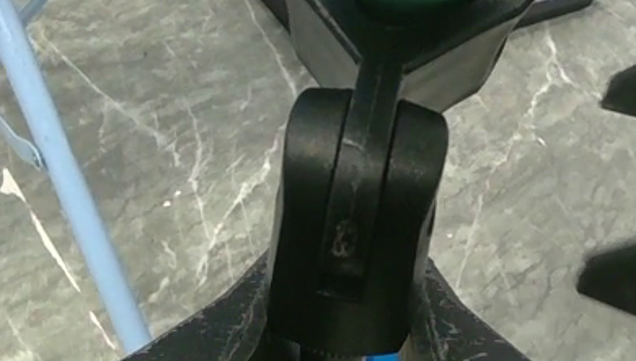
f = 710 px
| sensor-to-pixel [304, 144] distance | 4 inches |
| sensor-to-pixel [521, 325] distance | 16 inches |
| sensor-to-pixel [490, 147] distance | 20 inches |
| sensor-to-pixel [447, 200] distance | 19 inches |
